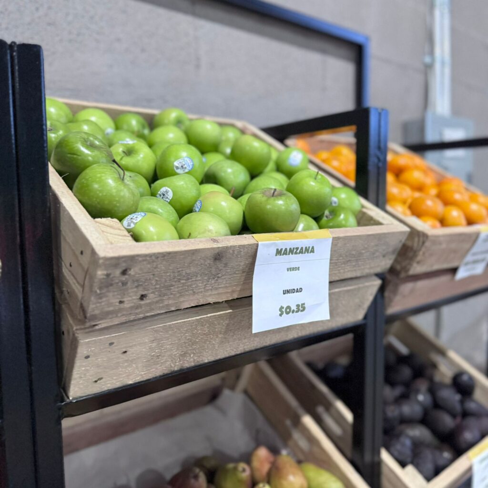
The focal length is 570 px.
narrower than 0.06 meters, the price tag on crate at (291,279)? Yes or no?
No
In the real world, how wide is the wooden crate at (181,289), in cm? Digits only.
43
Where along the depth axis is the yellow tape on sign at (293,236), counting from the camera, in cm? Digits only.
81
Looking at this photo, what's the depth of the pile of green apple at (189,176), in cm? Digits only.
94
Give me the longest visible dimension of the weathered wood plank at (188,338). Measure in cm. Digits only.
42
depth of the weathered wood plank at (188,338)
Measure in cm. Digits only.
79
